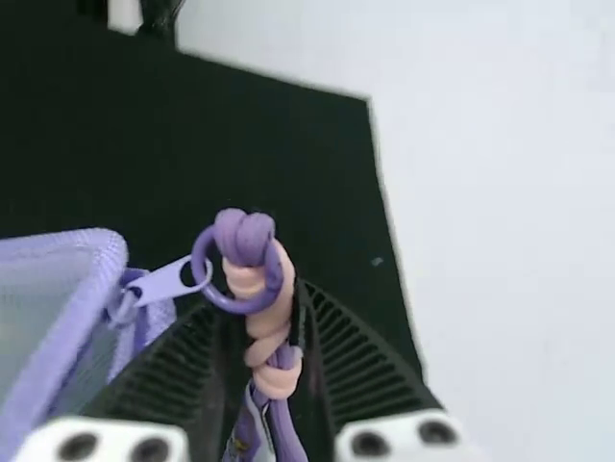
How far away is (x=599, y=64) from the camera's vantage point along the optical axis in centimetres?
54.2

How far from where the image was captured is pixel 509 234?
1.678ft

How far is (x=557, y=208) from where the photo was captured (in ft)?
1.755

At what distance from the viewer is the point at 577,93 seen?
0.554 m

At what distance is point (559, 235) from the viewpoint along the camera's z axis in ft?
1.724

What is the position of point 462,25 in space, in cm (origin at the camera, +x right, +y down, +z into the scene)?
(21.6, -26.9, 58.9)

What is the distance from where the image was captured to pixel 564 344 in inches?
19.28

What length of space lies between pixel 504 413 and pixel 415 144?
0.937ft

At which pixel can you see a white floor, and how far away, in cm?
(500, 192), 52.7 cm

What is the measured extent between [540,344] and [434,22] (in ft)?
1.370

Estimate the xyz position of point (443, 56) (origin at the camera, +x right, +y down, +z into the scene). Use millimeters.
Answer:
(181, -217, 563)

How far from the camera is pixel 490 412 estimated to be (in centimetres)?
40.9

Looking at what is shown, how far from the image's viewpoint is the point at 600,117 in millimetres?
541

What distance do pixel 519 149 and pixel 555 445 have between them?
1.109 feet

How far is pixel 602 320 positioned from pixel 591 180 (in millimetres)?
167
